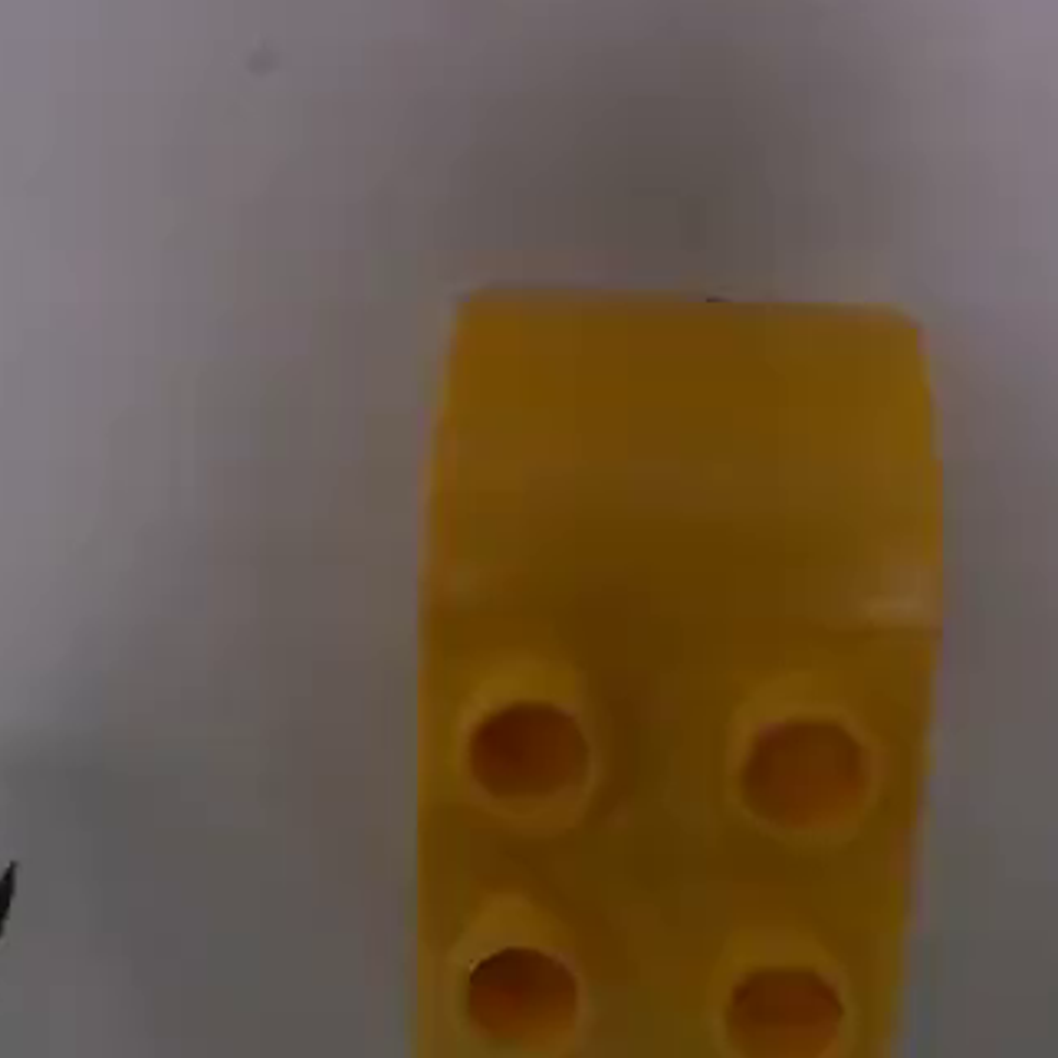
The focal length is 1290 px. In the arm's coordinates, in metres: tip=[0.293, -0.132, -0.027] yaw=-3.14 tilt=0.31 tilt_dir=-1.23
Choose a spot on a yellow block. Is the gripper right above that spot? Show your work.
Yellow block: pixel (681, 701)
Going straight down, the gripper lands at: (609, 832)
Offset right in the image ≈ 0.006 m
Offset up in the image ≈ 0.018 m
Image right, in the arm's axes = (cos(yaw), sin(yaw)) = (cos(-3.14), sin(-3.14)) = (-1.000, -0.002)
Image up, in the arm's axes = (-sin(yaw), cos(yaw)) = (0.002, -1.000)
Move = offset right × image right + offset up × image up = 0.006 × (-1.000, -0.002) + 0.018 × (0.002, -1.000) = (-0.006, -0.018) m
Target = tip + move = (0.293, -0.132) + (-0.006, -0.018) = (0.287, -0.150) m
Distance to move = √((-0.006)² + (-0.018)²) = 0.019 m
Lined up (within 0.02 m)? 0.019 < 0.02, so yes
